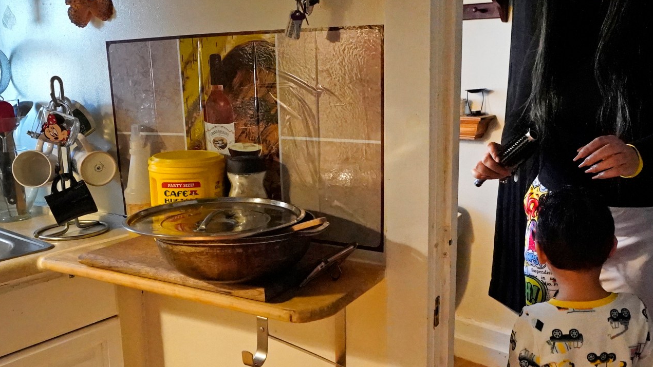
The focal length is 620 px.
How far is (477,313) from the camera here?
2537 millimetres

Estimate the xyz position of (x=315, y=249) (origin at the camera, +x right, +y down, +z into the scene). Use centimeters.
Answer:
(-2, 13, 118)

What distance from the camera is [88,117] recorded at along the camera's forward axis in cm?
156

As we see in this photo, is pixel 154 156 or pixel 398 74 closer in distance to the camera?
pixel 398 74

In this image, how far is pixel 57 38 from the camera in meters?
1.60

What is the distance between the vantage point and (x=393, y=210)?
1117mm

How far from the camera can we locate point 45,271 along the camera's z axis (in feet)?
4.16

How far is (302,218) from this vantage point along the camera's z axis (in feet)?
3.56

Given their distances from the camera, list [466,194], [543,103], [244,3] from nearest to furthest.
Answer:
[244,3], [543,103], [466,194]

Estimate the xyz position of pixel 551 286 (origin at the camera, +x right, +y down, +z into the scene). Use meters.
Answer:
(0.59, 0.27, 1.59)

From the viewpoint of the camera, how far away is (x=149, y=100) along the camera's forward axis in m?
1.45

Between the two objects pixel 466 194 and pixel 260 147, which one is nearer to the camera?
pixel 260 147

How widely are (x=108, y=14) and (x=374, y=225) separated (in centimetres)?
82

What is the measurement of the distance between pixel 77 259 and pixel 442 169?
28.3 inches

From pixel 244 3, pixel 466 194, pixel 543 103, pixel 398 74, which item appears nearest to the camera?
pixel 398 74

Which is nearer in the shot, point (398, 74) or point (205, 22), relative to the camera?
point (398, 74)

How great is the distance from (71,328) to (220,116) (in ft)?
1.87

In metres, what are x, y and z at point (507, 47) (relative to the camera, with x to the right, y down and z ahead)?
(0.66, -0.49, 2.25)

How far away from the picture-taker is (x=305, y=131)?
123 centimetres

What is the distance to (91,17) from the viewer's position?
4.93ft

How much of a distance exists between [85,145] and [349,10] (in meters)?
0.81

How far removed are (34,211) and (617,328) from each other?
1439mm

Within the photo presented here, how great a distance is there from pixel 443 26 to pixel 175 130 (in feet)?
2.20
